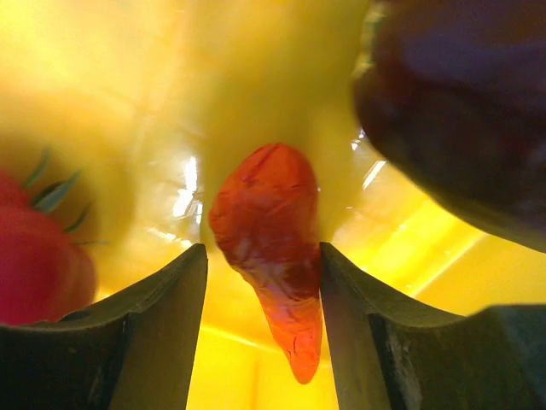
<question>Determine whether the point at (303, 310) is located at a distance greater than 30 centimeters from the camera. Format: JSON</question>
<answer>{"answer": false}</answer>
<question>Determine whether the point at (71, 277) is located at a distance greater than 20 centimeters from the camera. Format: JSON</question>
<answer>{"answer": false}</answer>
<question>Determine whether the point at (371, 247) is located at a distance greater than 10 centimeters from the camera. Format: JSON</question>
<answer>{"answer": true}</answer>
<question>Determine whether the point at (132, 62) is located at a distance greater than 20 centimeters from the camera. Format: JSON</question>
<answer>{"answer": false}</answer>
